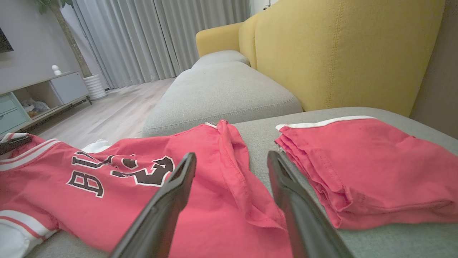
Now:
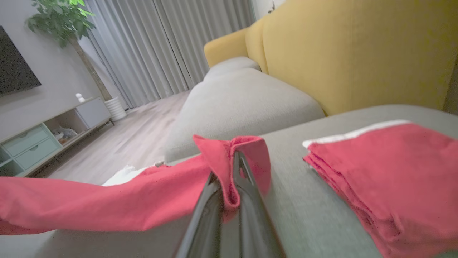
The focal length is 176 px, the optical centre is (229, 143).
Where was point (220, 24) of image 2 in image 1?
[216, 15]
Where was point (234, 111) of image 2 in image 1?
[218, 98]
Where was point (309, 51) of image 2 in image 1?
[296, 50]
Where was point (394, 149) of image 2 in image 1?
[356, 137]
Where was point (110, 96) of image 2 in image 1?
[90, 73]
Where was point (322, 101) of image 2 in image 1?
[302, 99]
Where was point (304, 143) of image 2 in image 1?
[277, 126]
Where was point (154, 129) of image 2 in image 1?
[134, 112]
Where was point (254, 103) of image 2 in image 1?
[238, 93]
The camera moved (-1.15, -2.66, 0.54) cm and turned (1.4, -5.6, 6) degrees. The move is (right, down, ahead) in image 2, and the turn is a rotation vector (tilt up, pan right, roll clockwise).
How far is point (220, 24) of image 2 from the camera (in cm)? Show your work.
In image 1: (216, 15)
Lens distortion: small
Corrected for the turn = (216, 15) rotated by (-1.4, 5.6, -6) degrees = (220, 23)
Shift in y = 23 - 24 = -1 px, too small to triangulate
Depth ≈ 304.5 cm
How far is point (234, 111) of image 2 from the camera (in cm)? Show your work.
In image 1: (218, 98)
Lens distortion: small
Corrected for the turn = (218, 98) rotated by (-1.4, 5.6, -6) degrees = (231, 103)
Shift in y = 103 - 111 = -8 px, too small to triangulate
Depth ≈ 60.5 cm
